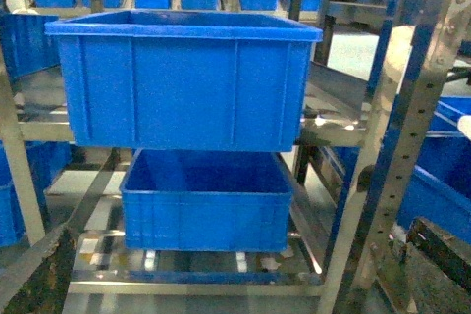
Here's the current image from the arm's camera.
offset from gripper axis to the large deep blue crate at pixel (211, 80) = 1 mm left, then 120 mm down
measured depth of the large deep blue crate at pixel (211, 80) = 522 mm
